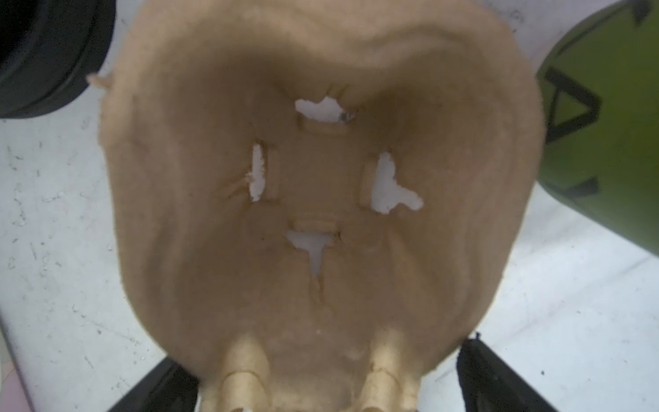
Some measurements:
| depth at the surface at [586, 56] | 7.8 centimeters |
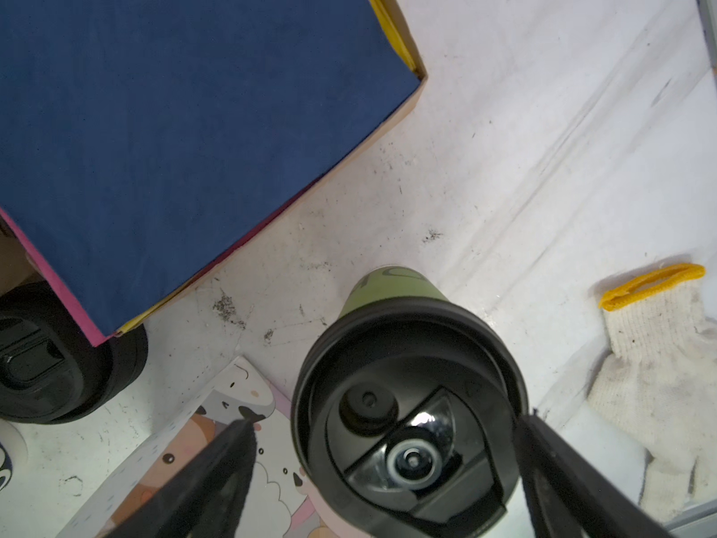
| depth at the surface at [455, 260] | 20.7 centimeters |
